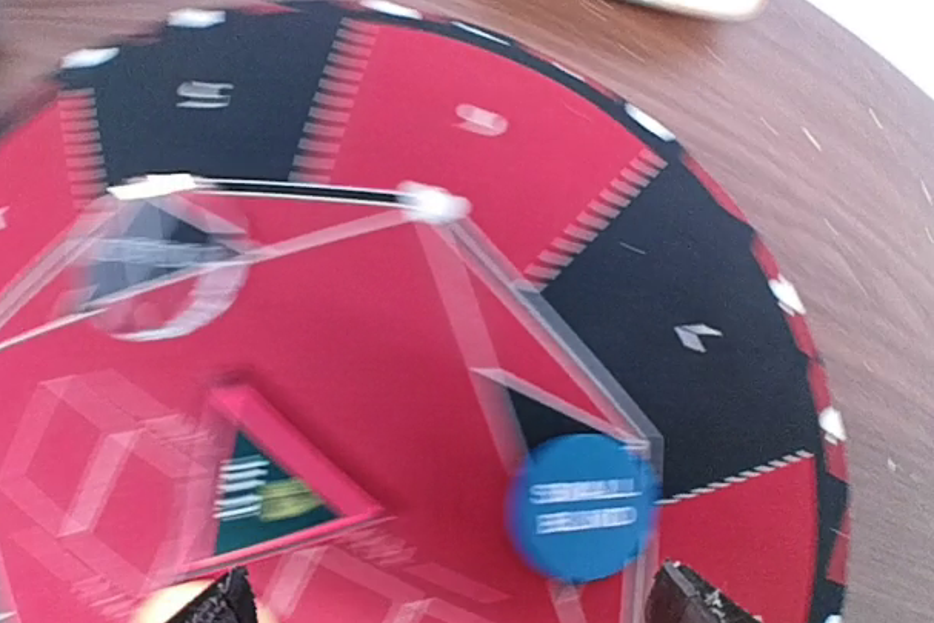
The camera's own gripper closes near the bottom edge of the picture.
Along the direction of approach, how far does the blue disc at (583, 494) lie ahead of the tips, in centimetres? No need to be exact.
6 centimetres.
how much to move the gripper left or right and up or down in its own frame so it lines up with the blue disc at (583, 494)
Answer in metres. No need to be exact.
0.04 metres right, 0.03 metres down.
